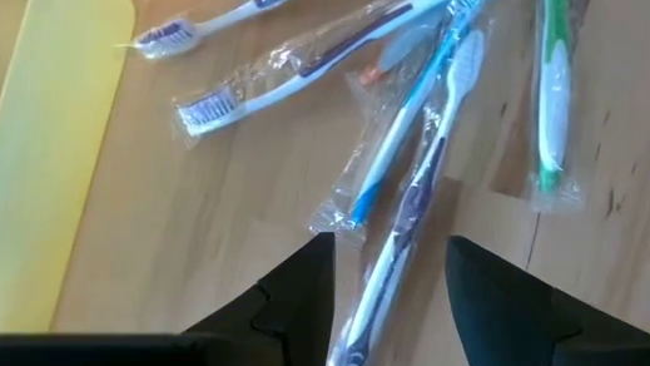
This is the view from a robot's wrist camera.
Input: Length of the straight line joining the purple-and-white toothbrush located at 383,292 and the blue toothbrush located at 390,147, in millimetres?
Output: About 69 millimetres
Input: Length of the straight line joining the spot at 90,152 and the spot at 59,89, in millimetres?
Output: About 41 millimetres
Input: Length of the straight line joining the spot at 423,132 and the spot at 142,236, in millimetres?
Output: About 154 millimetres
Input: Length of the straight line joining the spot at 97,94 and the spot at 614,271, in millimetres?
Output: About 268 millimetres
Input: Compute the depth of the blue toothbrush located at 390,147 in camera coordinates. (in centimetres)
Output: About 18.9 centimetres
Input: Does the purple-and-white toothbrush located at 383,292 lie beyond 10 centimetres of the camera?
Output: Yes
